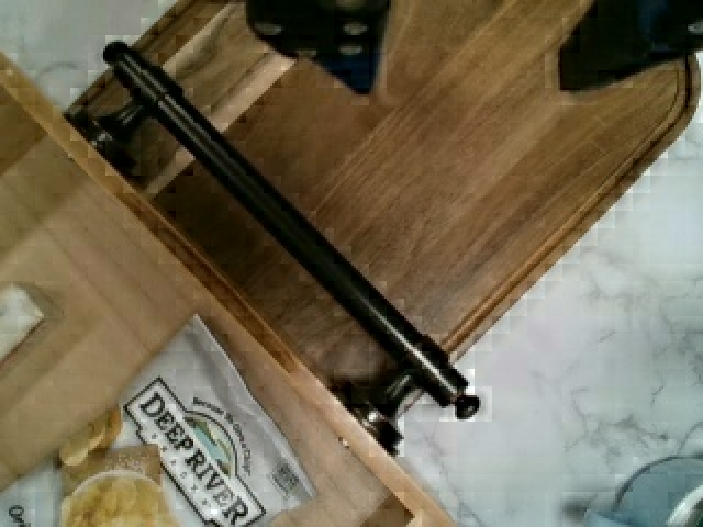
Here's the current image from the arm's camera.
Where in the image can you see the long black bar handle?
x=288, y=225
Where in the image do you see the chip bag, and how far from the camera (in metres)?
x=190, y=451, 0.394 m
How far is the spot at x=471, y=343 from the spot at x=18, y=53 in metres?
0.382 m
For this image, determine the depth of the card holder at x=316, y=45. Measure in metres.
I can't tell, because I don't see any card holder.
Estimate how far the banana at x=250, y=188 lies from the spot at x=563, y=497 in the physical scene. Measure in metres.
I can't answer that: there isn't a banana in the photo.
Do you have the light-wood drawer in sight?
yes
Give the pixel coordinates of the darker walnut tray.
x=473, y=187
